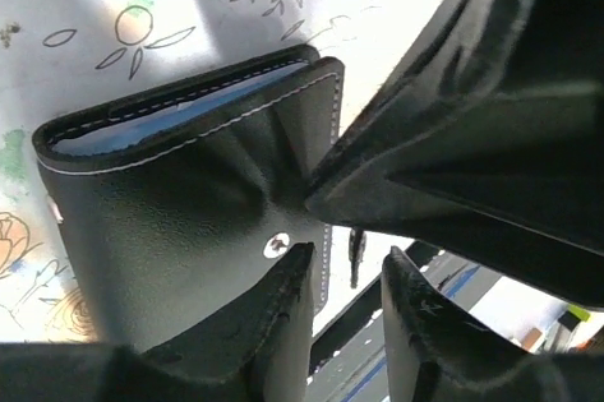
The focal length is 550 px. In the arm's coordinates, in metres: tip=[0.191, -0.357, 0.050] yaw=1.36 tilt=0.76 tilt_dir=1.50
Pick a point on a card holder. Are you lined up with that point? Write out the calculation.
Card holder: pixel (176, 166)
Going straight down, the gripper lands at: (263, 185)
Offset right in the picture ≈ -0.032 m
Offset up in the picture ≈ 0.039 m
Picture right, in the arm's axes = (cos(yaw), sin(yaw)) = (cos(1.36), sin(1.36)) = (0.209, 0.978)
Picture up, in the arm's axes = (-sin(yaw), cos(yaw)) = (-0.978, 0.209)
Move = offset right · picture right + offset up · picture up = -0.032 · (0.209, 0.978) + 0.039 · (-0.978, 0.209) = (-0.045, -0.023) m
Target = tip + move = (0.191, -0.357) + (-0.045, -0.023) = (0.146, -0.380) m
Distance to move = √((-0.045)² + (-0.023)²) = 0.051 m
Lined up (within 0.02 m)? 0.051 ≥ 0.02, so no
